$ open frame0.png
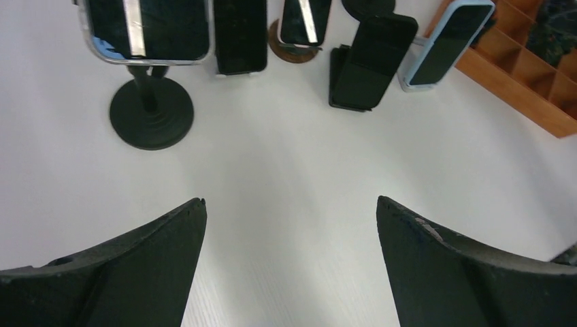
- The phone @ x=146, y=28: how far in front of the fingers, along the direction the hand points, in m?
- ~0.118 meters
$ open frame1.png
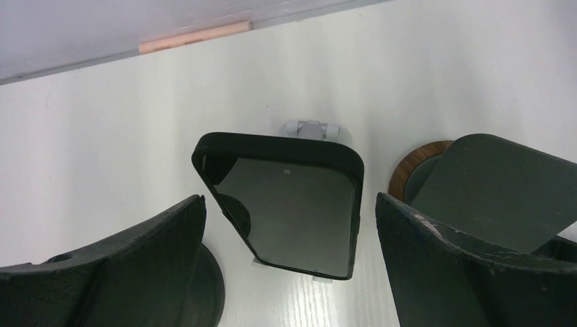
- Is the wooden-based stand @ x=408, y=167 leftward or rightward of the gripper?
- Right
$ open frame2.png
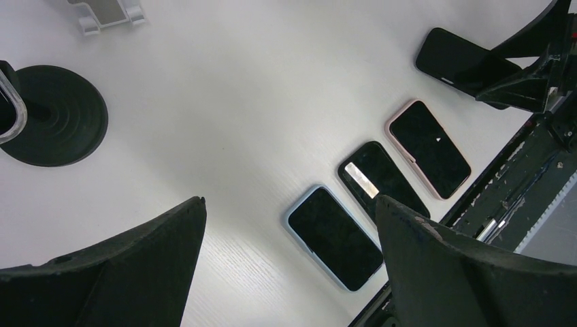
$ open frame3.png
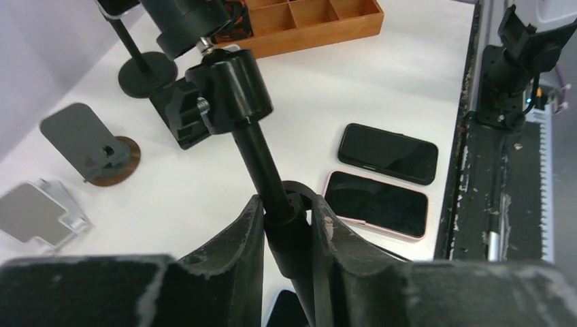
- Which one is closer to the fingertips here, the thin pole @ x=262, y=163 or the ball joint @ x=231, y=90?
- The thin pole
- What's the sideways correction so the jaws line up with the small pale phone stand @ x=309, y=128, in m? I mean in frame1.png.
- Right by 0.015 meters
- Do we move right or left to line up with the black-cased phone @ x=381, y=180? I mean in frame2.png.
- Right
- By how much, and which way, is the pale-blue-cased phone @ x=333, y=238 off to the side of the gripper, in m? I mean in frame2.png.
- Right by 0.057 meters
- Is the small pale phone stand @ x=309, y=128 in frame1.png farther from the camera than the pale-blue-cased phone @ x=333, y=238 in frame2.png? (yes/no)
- No
